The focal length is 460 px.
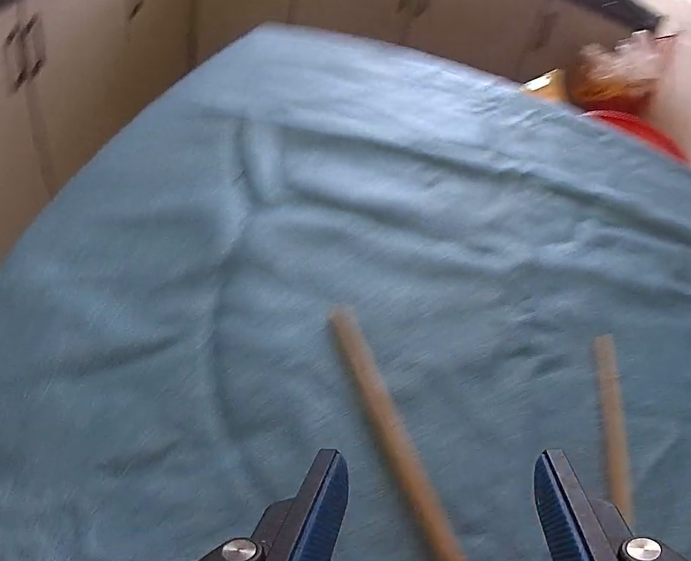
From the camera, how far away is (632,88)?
3.236 feet

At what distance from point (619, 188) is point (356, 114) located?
0.809 ft

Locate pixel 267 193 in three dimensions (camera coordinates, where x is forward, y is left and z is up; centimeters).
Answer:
(28.1, 4.9, 5.4)

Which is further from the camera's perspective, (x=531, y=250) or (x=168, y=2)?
(x=168, y=2)

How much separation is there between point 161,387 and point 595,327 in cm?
23.8

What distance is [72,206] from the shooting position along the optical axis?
0.253 m

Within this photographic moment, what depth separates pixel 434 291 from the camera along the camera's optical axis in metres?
0.246

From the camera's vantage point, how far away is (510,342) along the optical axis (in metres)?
0.229

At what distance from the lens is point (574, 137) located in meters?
0.426

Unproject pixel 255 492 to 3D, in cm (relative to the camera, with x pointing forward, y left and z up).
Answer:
(16.3, 3.8, -7.9)

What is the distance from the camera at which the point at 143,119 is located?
1.069ft

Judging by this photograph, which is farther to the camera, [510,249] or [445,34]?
[445,34]

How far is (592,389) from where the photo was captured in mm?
215

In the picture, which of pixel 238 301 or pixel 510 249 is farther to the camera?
pixel 510 249

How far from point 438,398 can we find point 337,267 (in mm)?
88

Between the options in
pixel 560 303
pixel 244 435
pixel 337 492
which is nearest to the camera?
pixel 337 492

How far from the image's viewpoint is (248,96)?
0.364m

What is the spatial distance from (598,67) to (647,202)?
35.29 inches

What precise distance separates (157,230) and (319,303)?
105 mm

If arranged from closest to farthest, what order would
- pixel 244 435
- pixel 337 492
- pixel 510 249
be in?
pixel 337 492, pixel 244 435, pixel 510 249

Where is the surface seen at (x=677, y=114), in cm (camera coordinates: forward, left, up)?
(86.6, -77.2, 44.4)

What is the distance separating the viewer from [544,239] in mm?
294

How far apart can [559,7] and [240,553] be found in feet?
4.829
